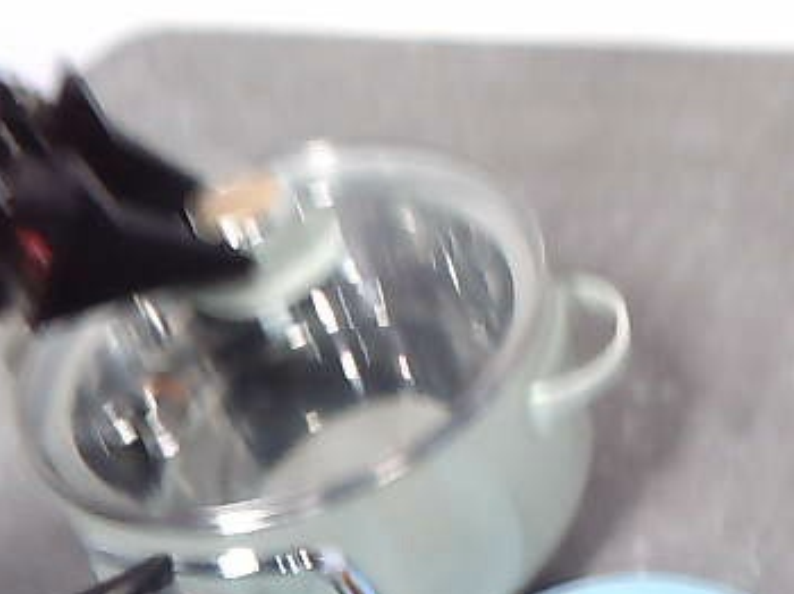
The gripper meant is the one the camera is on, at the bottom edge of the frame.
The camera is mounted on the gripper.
(1) Is the tool tip left of the lid at pixel [230, 406]?
Solution: No.
(2) remaining end effector advance to the lid at pixel [230, 406], in mm?
Solution: The lid at pixel [230, 406]: 372 millimeters.
